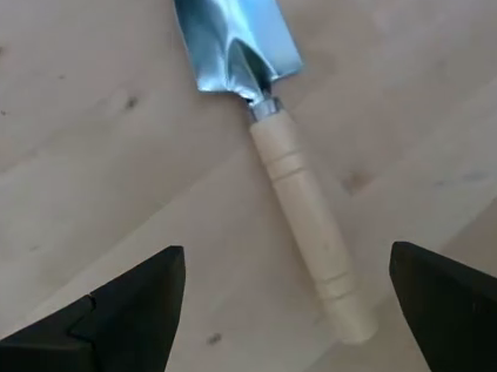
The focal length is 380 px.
(1) If the photo is trimmed a little at a time from the bottom, which of the wooden handle or the trowel gets cut off first?
Solution: the wooden handle
(2) If you read the image row by row starting at the top edge, which of the trowel or the wooden handle comes up first?
Solution: the trowel
